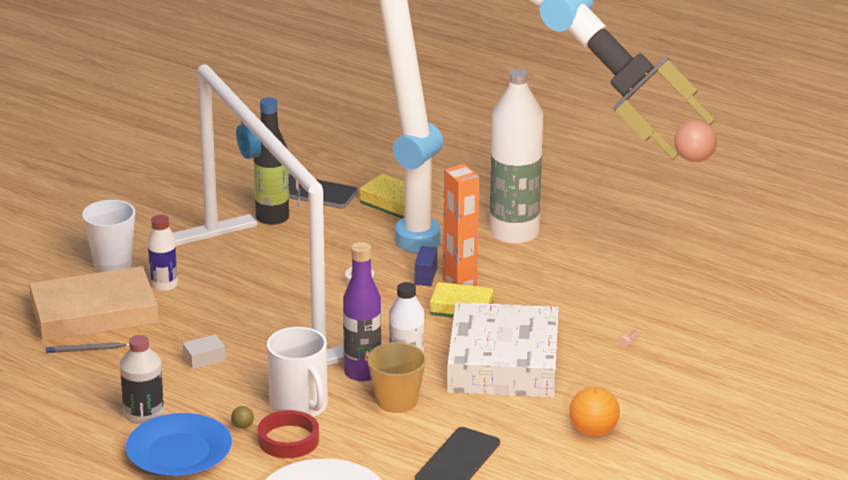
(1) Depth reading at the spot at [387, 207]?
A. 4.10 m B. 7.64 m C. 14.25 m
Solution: A. 4.10 m
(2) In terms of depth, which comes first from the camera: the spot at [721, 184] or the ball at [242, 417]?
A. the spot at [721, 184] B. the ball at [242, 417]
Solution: B. the ball at [242, 417]
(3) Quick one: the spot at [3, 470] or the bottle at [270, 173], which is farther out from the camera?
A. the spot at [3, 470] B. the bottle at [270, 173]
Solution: B. the bottle at [270, 173]
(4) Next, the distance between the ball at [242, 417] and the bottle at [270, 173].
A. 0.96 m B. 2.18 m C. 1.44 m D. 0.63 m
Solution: D. 0.63 m
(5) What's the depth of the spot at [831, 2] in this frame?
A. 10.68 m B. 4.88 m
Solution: B. 4.88 m
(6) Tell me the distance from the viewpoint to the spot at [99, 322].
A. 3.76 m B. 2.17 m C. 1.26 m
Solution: A. 3.76 m
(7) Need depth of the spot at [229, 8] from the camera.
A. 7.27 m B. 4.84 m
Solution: B. 4.84 m
